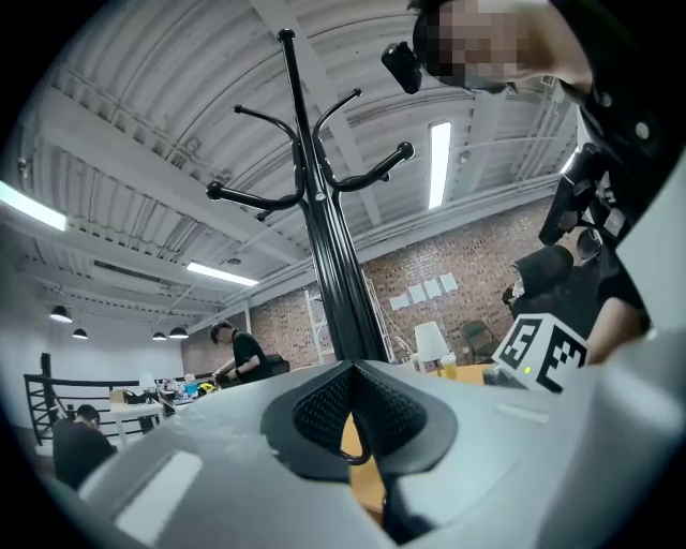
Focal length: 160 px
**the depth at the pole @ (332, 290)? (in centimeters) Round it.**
16 cm

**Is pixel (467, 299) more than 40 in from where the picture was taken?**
Yes

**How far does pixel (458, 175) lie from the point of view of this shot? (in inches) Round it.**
78 in

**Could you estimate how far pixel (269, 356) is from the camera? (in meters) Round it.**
2.17 m

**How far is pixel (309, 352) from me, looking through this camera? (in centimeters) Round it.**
300 cm

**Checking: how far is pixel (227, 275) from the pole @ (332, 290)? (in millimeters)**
2629 mm

